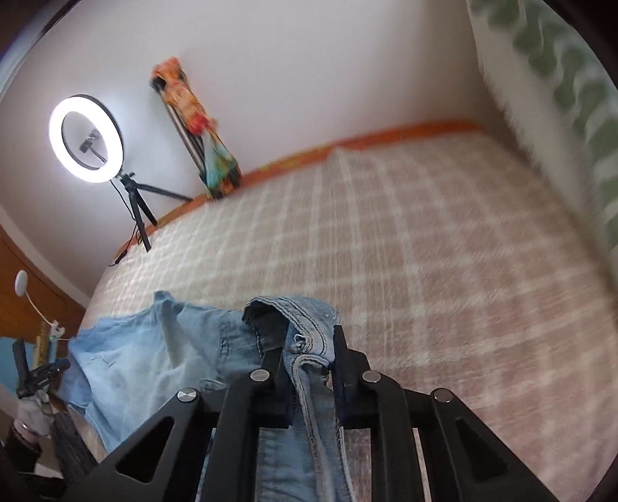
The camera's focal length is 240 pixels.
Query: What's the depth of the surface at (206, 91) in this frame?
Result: about 10.6 inches
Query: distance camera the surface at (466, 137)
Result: about 11.4 inches
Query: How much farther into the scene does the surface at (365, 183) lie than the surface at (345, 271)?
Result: about 2.9 inches
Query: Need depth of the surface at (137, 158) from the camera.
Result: about 14.1 inches
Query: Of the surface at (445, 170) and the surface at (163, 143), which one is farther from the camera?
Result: the surface at (163, 143)
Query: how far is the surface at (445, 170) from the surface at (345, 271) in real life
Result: about 8.4 inches
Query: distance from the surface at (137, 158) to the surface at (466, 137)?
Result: about 24.7 inches
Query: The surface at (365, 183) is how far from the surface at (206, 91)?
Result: about 11.4 inches
